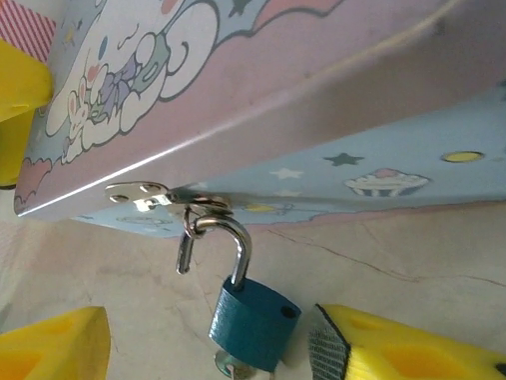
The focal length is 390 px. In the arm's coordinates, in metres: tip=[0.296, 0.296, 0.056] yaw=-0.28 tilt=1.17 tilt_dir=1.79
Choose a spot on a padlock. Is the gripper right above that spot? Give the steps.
Padlock: at (254, 320)
Where the gripper would land: (322, 337)
Error right in the image ≈ -0.009 m
Error up in the image ≈ 0.004 m
Image right, in the arm's axes = (cos(yaw), sin(yaw)) = (cos(-0.28), sin(-0.28)) = (0.961, -0.276)
Image up, in the arm's axes = (-sin(yaw), cos(yaw)) = (0.276, 0.961)
Move = error right × image right + error up × image up = -0.009 × (0.961, -0.276) + 0.004 × (0.276, 0.961) = (-0.008, 0.006) m
Target = tip + move = (0.296, 0.296) + (-0.008, 0.006) = (0.288, 0.302) m
Distance to move = √((-0.008)² + 0.006²) = 0.010 m
Lined up (within 0.02 m)? 0.010 < 0.02, so yes
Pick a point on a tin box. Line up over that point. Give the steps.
Tin box: at (307, 67)
Where the gripper would land: (322, 337)
Error right in the image ≈ 0.054 m, after correcting for the viewing angle (in raw pixels, the point is left of the landing spot)
Error up in the image ≈ 0.024 m
Image right, in the arm's axes = (cos(yaw), sin(yaw)) = (cos(-0.28), sin(-0.28)) = (0.961, -0.276)
Image up, in the arm's axes = (-sin(yaw), cos(yaw)) = (0.276, 0.961)
Move = error right × image right + error up × image up = 0.054 × (0.961, -0.276) + 0.024 × (0.276, 0.961) = (0.059, 0.008) m
Target = tip + move = (0.296, 0.296) + (0.059, 0.008) = (0.355, 0.304) m
Distance to move = √(0.059² + 0.008²) = 0.060 m
Already lined up (within 0.02 m)? 0.060 ≥ 0.02, so no
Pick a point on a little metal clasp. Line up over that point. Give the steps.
Little metal clasp: at (143, 196)
Where the gripper would land: (322, 337)
Error right in the image ≈ -0.007 m
Error up in the image ≈ 0.030 m
Image right, in the arm's axes = (cos(yaw), sin(yaw)) = (cos(-0.28), sin(-0.28)) = (0.961, -0.276)
Image up, in the arm's axes = (-sin(yaw), cos(yaw)) = (0.276, 0.961)
Move = error right × image right + error up × image up = -0.007 × (0.961, -0.276) + 0.030 × (0.276, 0.961) = (0.002, 0.031) m
Target = tip + move = (0.296, 0.296) + (0.002, 0.031) = (0.298, 0.327) m
Distance to move = √(0.002² + 0.031²) = 0.031 m
Already lined up (within 0.02 m)? 0.031 ≥ 0.02, so no
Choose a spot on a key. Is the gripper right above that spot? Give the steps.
Key: at (240, 374)
Where the gripper would land: (322, 337)
Error right in the image ≈ -0.032 m
Error up in the image ≈ -0.010 m
Image right, in the arm's axes = (cos(yaw), sin(yaw)) = (cos(-0.28), sin(-0.28)) = (0.961, -0.276)
Image up, in the arm's axes = (-sin(yaw), cos(yaw)) = (0.276, 0.961)
Move = error right × image right + error up × image up = -0.032 × (0.961, -0.276) + (-0.010) × (0.276, 0.961) = (-0.034, -0.001) m
Target = tip + move = (0.296, 0.296) + (-0.034, -0.001) = (0.262, 0.295) m
Distance to move = √((-0.034)² + (-0.001)²) = 0.034 m
Lined up (within 0.02 m)? 0.034 ≥ 0.02, so no
